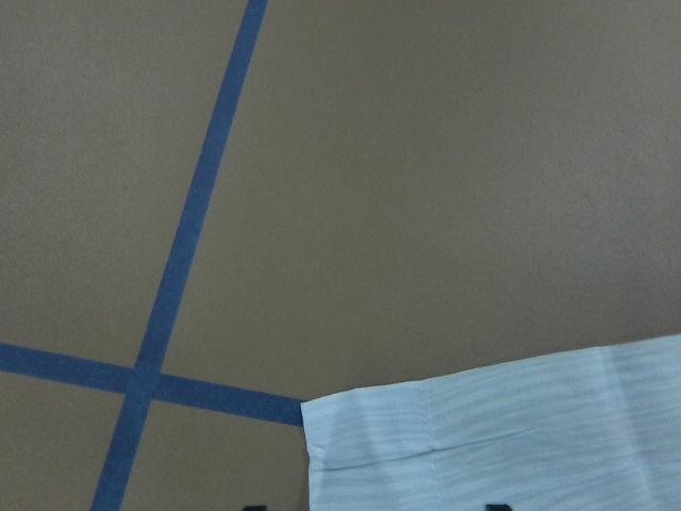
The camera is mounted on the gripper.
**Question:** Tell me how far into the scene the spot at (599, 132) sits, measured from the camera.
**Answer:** Approximately 25.2 cm

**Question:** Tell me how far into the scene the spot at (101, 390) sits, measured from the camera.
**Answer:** Approximately 18.4 cm

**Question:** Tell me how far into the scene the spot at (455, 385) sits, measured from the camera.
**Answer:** Approximately 19.7 cm

